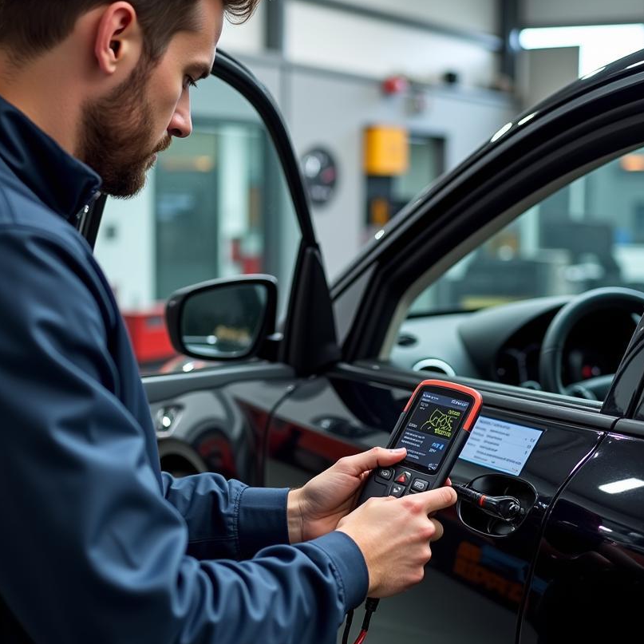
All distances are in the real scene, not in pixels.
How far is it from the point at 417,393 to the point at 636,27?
1073cm

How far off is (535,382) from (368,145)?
7672 mm

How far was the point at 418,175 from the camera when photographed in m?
11.0

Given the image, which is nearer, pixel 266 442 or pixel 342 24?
pixel 266 442

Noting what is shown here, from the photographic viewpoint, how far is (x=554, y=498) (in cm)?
110

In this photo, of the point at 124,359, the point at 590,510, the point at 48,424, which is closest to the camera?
the point at 48,424

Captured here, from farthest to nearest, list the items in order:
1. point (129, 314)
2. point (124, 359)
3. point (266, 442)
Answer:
point (129, 314)
point (266, 442)
point (124, 359)

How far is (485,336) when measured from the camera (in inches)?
82.9

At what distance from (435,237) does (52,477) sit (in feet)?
3.39

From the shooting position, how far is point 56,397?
2.39ft

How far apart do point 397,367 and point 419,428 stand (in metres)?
0.46

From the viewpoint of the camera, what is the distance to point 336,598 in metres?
0.88

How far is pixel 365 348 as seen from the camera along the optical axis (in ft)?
5.76

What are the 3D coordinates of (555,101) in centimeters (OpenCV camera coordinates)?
(36, -34, 137)

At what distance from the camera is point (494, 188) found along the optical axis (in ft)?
4.92

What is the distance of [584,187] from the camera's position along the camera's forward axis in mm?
6348

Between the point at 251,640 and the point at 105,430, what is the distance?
0.24m

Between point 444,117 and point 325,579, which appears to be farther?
point 444,117

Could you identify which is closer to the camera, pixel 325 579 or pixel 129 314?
pixel 325 579

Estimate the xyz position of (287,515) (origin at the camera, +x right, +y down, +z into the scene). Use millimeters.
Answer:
(-46, 262, 1201)

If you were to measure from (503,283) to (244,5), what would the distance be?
6427mm

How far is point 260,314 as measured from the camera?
6.50 ft

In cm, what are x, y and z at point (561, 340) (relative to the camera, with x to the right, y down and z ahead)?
(50, 4, 189)
